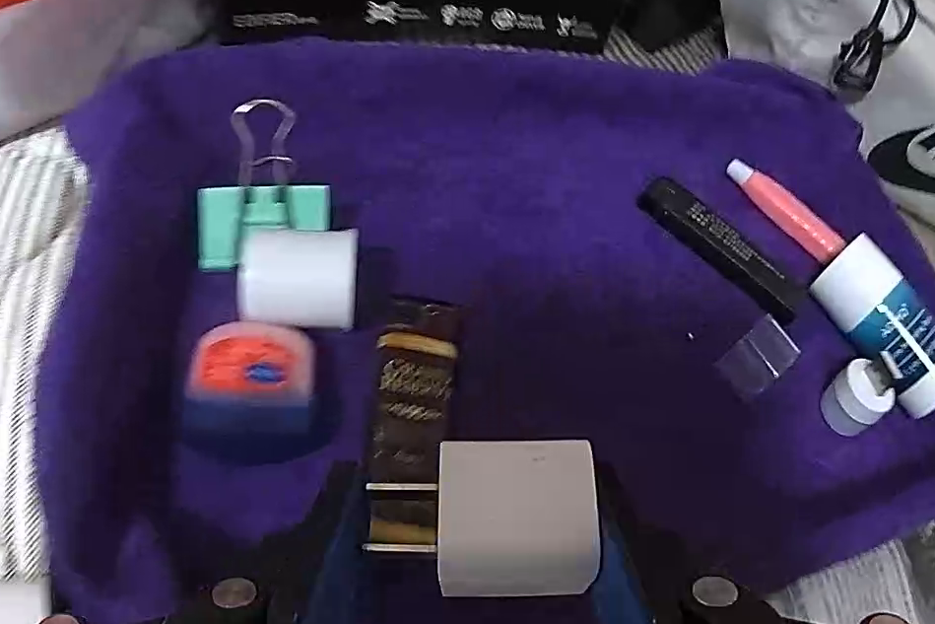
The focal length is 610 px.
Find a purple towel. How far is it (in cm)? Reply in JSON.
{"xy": [532, 189], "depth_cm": 23.1}
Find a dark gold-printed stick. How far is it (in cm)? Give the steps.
Position in the image: (407, 408)
Edges: (369, 422), (448, 430)
Size in the image = sqrt((448 - 369)**2 + (430 - 422)**2) = 79 px
Physical size ~ 2.1 cm
Depth = focal length * physical size / size in the image = 610 * 2.1 / 79 = 16.2 cm
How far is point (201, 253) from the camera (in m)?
0.185
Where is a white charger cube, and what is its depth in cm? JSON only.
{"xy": [516, 515], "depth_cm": 10.1}
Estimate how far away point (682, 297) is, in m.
0.216
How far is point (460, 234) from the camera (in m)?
0.211
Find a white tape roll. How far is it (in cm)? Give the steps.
Position in the image: (300, 280)
Edges: (236, 279), (356, 279)
Size in the image = 356 - 236 = 120 px
Physical size ~ 3.3 cm
Depth = focal length * physical size / size in the image = 610 * 3.3 / 120 = 16.8 cm
